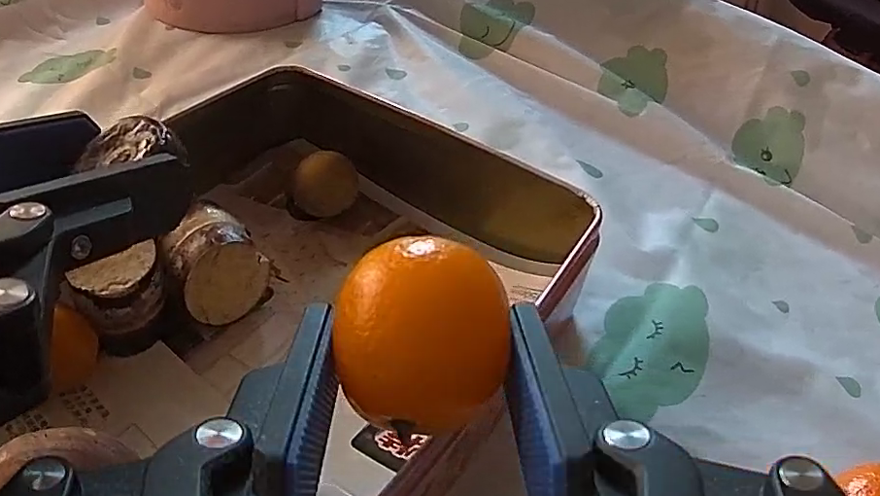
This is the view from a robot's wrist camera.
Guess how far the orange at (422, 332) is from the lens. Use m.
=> About 0.100 m from the camera.
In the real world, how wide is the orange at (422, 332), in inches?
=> 1.3 in or so.
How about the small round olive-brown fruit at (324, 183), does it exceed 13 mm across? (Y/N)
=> Y.
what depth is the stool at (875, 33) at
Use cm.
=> Approximately 142.0 cm.
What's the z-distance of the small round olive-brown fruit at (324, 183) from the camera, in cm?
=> Maybe 22.8 cm.
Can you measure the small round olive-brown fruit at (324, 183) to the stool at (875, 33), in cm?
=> The distance is about 194.0 cm.
